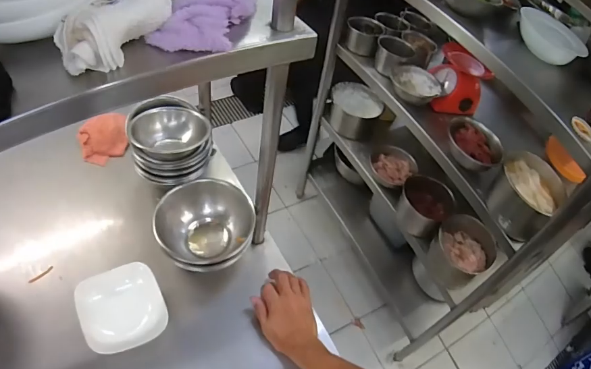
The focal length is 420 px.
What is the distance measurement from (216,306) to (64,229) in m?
0.375

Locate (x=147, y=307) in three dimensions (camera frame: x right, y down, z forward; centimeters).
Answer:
(-24.4, 20.4, 63.7)

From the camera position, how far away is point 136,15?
352 millimetres

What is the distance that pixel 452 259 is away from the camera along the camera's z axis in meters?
1.168

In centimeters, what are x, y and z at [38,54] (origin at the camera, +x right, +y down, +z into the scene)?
(-27.6, -15.7, 38.3)

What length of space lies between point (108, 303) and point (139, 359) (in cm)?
11.6

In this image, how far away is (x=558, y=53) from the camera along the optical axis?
0.853m

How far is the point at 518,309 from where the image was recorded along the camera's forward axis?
189.6cm

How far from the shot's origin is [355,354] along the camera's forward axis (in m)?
1.584

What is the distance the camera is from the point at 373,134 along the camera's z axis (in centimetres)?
161.5

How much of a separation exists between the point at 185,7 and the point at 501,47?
0.857 m

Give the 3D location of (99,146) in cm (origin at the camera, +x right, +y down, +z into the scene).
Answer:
(-44.8, -9.8, 88.7)

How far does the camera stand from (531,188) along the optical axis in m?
0.915

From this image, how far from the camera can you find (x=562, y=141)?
0.738m

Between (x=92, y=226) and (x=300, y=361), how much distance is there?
50.7 cm

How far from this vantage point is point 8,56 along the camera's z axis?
1.286 ft

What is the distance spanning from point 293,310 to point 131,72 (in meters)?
0.458
